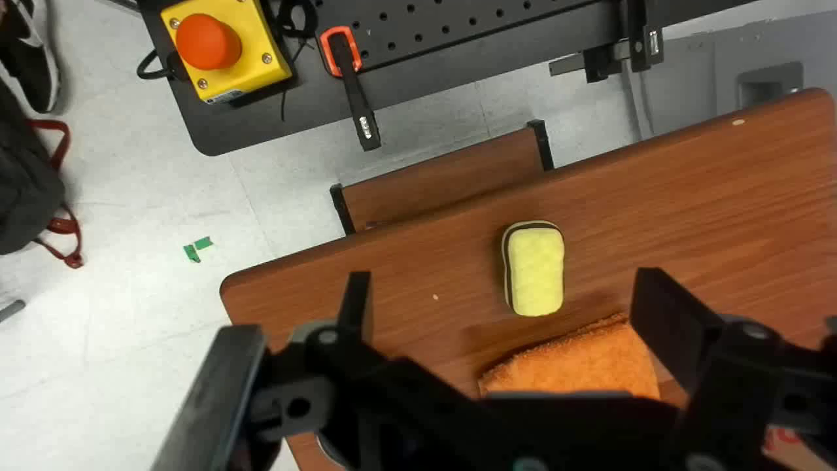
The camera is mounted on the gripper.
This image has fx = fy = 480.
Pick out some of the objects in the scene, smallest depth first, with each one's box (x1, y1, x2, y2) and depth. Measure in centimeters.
- yellow sponge: [502, 220, 565, 317], 40.5 cm
- black and orange clamp: [320, 26, 381, 151], 41.7 cm
- orange cloth: [479, 315, 660, 399], 45.8 cm
- black shoe: [0, 0, 60, 113], 97.8 cm

